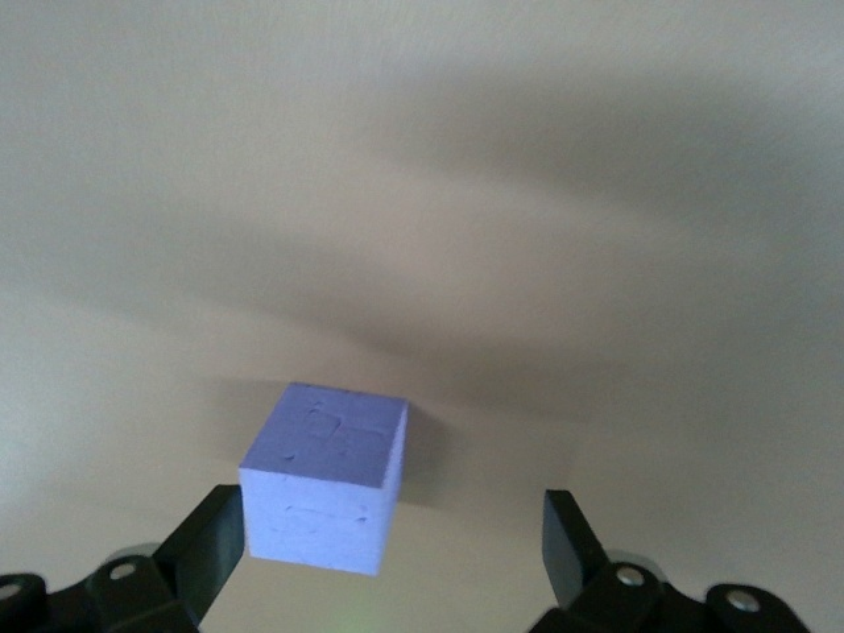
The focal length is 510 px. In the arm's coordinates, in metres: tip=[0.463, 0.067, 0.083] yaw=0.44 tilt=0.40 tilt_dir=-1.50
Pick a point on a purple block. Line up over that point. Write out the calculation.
Purple block: pixel (325, 478)
Going straight down, the gripper lands at: (431, 369)
Offset right in the image ~ -0.037 m
Offset up in the image ~ -0.020 m
Image right, in the arm's axes = (cos(yaw), sin(yaw)) = (cos(0.44), sin(0.44)) = (0.905, 0.426)
Image up, in the arm's axes = (-sin(yaw), cos(yaw)) = (-0.426, 0.905)
Move = offset right * image right + offset up * image up = -0.037 * (0.905, 0.426) + (-0.020) * (-0.426, 0.905) = (-0.025, -0.034) m
Target = tip + move = (0.463, 0.067) + (-0.025, -0.034) = (0.438, 0.033) m
Length of the move = sqrt((-0.025)**2 + (-0.034)**2) = 0.042 m
Lined up to begin with (within 0.02 m)? 0.042 >= 0.02, so no
